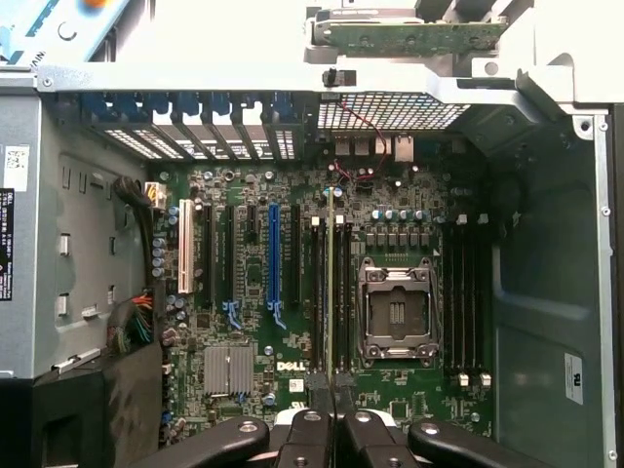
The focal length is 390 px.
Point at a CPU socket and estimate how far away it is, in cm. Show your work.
Location: (397, 299)
Edges: (398, 267), (398, 358)
Size in pixels = 358 - 267 = 91 px
Real size ~ 8.4 cm
Depth = focal length * real size / size in pixels = 390 * 8.4 / 91 = 36.0 cm
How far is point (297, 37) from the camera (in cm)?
39.0
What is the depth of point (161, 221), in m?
0.364
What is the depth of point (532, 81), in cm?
22.6
